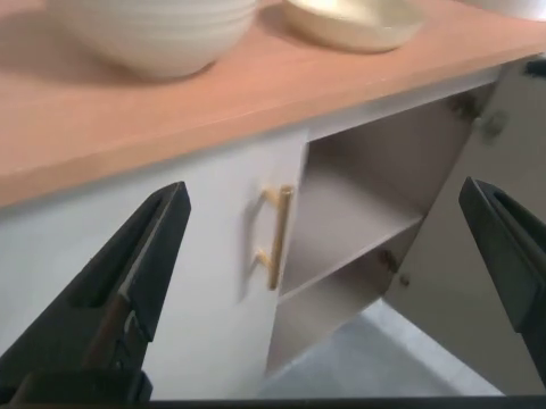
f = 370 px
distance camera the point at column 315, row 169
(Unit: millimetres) 803
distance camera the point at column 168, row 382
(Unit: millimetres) 449
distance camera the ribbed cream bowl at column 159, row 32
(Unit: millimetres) 200
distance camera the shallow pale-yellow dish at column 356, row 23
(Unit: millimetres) 303
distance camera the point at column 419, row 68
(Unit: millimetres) 288
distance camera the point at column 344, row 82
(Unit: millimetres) 254
